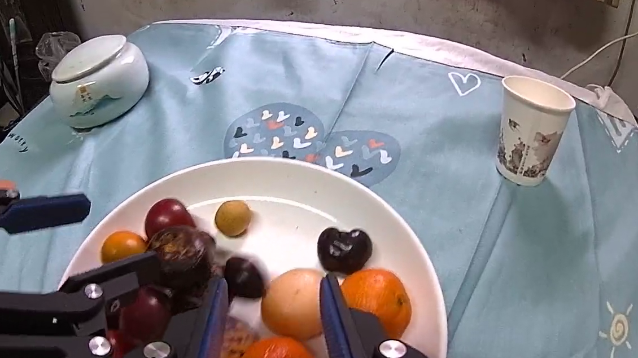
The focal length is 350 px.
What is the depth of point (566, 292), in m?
0.18
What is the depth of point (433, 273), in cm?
18.8
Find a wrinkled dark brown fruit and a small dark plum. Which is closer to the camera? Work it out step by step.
Wrinkled dark brown fruit: pixel (183, 257), depth ≈ 19.8 cm
Small dark plum: pixel (244, 277), depth ≈ 22.2 cm
Depths: 19.8 < 22.2
Answer: wrinkled dark brown fruit
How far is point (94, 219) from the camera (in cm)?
29.1
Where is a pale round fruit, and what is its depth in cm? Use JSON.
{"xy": [293, 303], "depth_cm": 18.8}
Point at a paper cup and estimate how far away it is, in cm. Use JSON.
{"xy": [532, 140], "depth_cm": 22.5}
